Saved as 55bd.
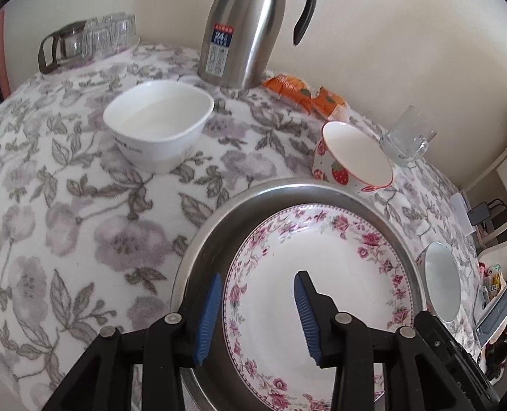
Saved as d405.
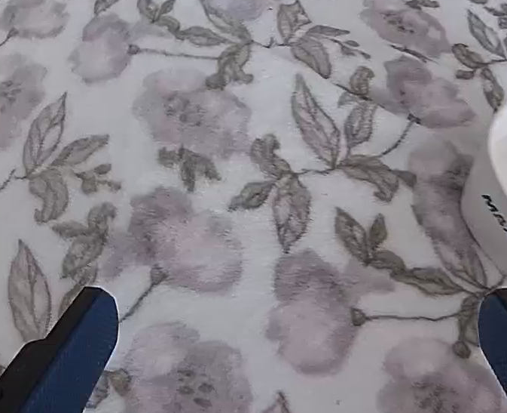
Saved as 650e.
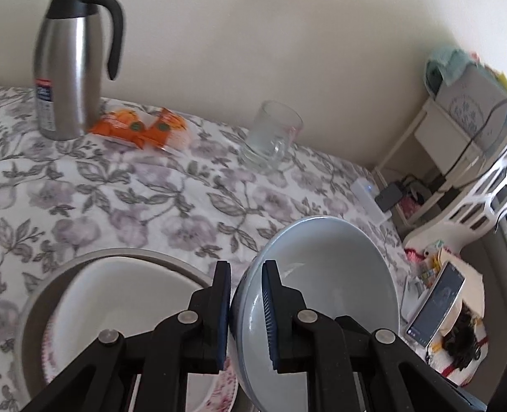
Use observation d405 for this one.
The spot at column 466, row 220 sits 26 centimeters from the camera.
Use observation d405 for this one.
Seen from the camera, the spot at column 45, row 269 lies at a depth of 23 centimeters.
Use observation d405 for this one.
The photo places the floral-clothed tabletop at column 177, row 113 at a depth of 28 centimeters.
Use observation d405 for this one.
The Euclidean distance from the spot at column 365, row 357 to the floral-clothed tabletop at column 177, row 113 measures 18 centimeters.
